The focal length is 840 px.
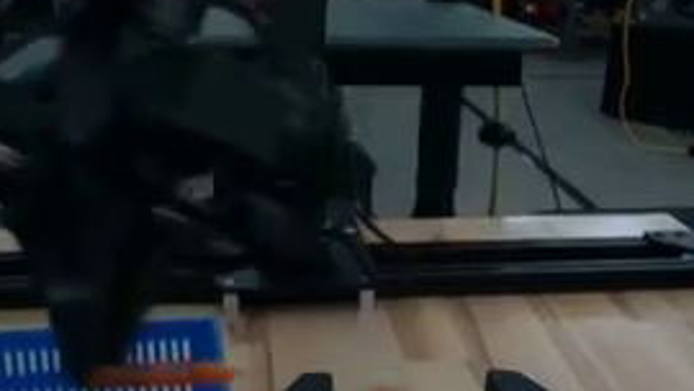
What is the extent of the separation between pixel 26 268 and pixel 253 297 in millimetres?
187

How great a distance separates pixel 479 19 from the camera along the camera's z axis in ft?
4.055

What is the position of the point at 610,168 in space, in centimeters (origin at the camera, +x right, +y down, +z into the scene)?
(115.3, -11.2, 371.9)

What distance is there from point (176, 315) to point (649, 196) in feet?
10.006

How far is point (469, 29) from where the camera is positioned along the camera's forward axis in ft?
3.792

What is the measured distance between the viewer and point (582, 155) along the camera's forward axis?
3891mm

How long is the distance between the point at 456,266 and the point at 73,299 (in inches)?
17.10

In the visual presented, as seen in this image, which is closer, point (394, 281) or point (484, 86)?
point (394, 281)

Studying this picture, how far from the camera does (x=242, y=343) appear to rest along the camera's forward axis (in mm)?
597

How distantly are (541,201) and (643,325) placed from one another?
2.611 meters

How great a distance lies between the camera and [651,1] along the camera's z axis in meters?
4.630

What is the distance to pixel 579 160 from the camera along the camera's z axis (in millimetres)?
3842

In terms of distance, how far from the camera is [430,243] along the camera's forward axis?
0.751 meters

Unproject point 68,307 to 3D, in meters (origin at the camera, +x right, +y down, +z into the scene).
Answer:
(-0.108, 0.044, 0.320)

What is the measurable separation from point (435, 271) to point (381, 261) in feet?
0.151

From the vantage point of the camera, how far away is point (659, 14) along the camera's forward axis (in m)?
4.475

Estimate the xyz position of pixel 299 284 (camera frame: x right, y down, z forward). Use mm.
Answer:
(-38, 70, 655)

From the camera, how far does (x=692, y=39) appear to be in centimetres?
424.6

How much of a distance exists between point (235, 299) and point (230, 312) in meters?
0.012
